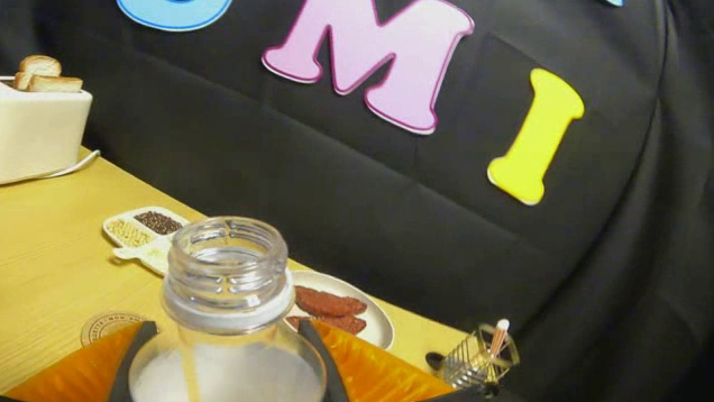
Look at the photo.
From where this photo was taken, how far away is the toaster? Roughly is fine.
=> About 13 in.
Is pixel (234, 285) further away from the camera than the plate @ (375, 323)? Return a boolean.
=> False
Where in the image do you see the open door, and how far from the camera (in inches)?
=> No open door in view.
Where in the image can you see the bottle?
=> (227, 385)
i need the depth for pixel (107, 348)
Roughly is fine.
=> About 4 in.
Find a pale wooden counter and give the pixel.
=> (10, 284)
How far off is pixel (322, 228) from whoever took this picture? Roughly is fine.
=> About 28 in.
